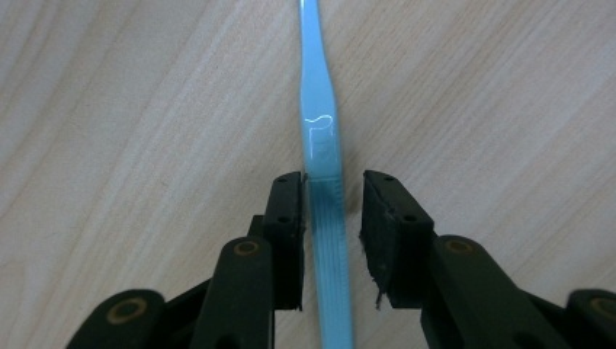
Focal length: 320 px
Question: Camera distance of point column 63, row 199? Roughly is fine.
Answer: 117 mm.

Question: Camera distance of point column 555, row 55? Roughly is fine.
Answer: 107 mm.

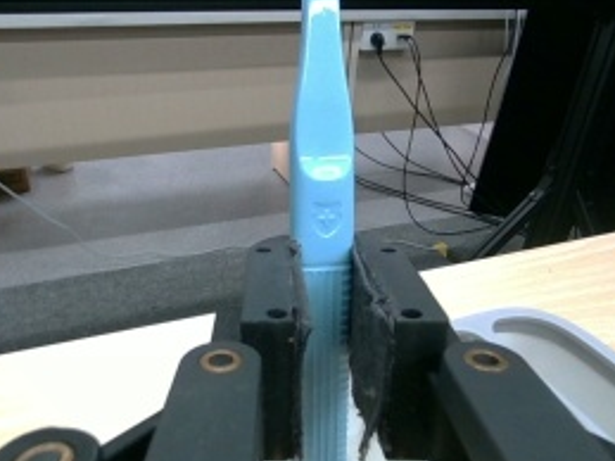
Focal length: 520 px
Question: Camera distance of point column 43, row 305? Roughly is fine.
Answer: 1365 mm.

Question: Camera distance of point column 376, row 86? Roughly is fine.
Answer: 1603 mm.

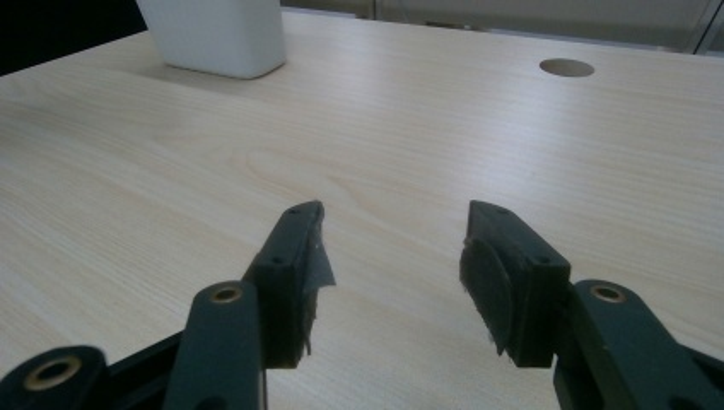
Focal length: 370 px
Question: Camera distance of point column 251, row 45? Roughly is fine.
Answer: 355 mm.

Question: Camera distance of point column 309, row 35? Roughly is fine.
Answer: 478 mm.

